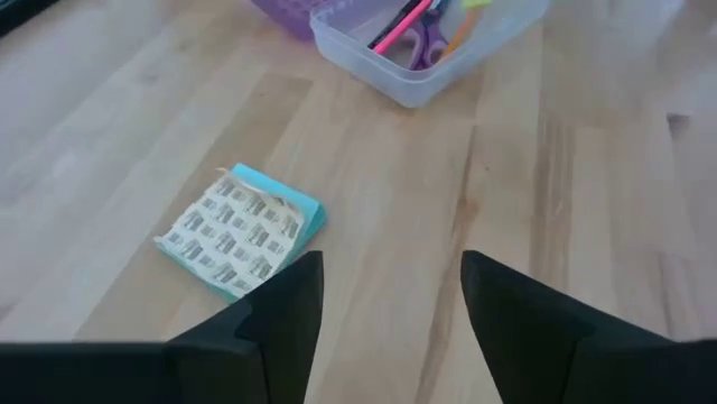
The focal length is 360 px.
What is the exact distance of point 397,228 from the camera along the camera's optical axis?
0.23 meters

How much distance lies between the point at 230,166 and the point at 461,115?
0.18 metres

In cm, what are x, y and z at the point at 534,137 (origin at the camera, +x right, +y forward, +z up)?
(13.0, 27.0, 5.1)

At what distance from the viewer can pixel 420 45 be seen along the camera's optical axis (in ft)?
1.05

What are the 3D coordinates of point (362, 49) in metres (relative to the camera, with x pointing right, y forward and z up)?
(0.001, 0.282, 0.121)

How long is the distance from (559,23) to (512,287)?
377 mm

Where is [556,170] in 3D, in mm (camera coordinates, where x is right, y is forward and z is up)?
(136, 252, 25)

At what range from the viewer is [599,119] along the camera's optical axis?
0.28 meters

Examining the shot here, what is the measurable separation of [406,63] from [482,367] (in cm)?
25.0

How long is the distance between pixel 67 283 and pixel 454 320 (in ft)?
0.76

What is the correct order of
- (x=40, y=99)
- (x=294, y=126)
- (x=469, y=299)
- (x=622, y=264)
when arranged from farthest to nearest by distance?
(x=40, y=99), (x=294, y=126), (x=622, y=264), (x=469, y=299)

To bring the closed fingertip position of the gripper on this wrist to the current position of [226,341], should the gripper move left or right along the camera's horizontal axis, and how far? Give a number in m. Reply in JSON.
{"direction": "left", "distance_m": 0.032}

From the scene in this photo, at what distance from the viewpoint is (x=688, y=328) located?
18.9 centimetres

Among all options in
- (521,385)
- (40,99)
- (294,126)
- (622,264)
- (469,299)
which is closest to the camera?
(521,385)

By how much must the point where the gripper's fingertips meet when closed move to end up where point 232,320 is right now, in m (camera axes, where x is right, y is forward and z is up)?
(-0.033, -0.044, -0.002)

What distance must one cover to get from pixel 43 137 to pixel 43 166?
35mm

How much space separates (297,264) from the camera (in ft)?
0.32

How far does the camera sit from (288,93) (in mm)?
311

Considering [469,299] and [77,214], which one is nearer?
[469,299]

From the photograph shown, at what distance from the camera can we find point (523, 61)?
1.059 ft

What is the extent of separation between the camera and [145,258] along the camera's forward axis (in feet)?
0.74

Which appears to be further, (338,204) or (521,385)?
(338,204)

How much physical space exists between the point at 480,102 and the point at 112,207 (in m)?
0.29

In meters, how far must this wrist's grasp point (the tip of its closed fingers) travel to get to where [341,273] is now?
0.11

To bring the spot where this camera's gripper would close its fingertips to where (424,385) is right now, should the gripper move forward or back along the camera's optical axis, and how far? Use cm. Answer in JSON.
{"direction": "forward", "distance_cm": 7.1}

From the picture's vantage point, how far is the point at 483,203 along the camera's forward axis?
0.24 meters

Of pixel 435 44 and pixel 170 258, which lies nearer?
pixel 170 258
